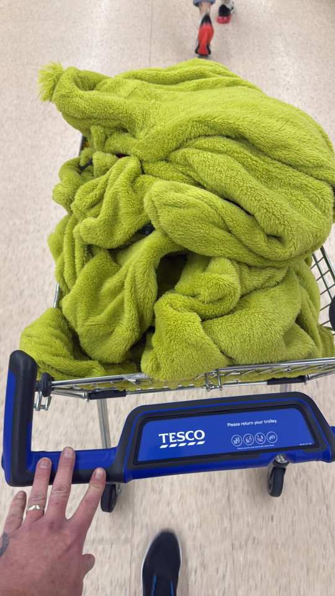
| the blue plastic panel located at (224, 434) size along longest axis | 23.8 cm |
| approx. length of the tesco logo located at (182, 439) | 6.1 cm |
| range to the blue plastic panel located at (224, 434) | 70.6 cm |
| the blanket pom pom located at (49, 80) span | 7.2 cm |
